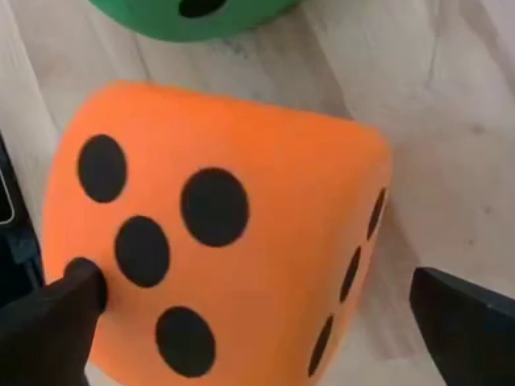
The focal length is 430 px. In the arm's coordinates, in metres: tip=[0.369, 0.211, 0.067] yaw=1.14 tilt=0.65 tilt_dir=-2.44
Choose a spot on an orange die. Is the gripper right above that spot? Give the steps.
Orange die: pixel (211, 249)
Spot straight below the gripper: (252, 286)
Error right in the picture ≈ 0.001 m
Error up in the picture ≈ 0.013 m
Picture right, in the arm's axes = (cos(yaw), sin(yaw)) = (cos(1.14), sin(1.14)) = (0.418, 0.909)
Picture up, in the arm's axes = (-sin(yaw), cos(yaw)) = (-0.909, 0.418)
Move = error right * picture right + error up * picture up = 0.001 * (0.418, 0.909) + 0.013 * (-0.909, 0.418) = (-0.011, 0.006) m
New position = tip + move = (0.369, 0.211) + (-0.011, 0.006) = (0.358, 0.217) m
Distance to move = sqrt((-0.011)^2 + 0.006^2) = 0.013 m
Lined up (within 0.02 m)? 0.013 < 0.02, so yes
